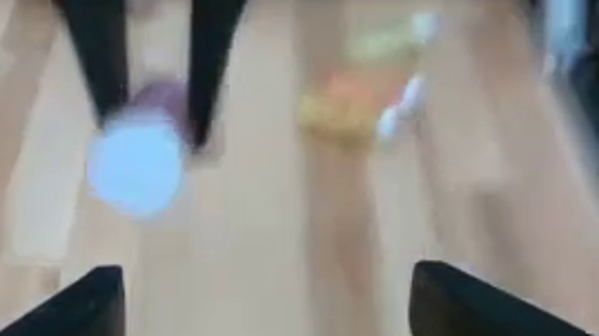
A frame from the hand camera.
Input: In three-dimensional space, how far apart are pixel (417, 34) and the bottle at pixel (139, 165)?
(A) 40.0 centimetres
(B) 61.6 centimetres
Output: (A) 40.0 centimetres
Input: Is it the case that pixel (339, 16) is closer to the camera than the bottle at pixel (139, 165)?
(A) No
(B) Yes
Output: (A) No
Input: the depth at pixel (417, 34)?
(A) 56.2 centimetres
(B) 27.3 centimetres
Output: (A) 56.2 centimetres
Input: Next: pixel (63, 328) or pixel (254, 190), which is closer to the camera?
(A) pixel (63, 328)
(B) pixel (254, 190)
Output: (A) pixel (63, 328)
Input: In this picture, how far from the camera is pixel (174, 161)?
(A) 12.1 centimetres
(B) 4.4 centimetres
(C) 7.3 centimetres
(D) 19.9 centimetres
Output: (D) 19.9 centimetres
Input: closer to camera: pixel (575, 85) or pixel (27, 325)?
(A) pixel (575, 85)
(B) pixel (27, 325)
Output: (B) pixel (27, 325)
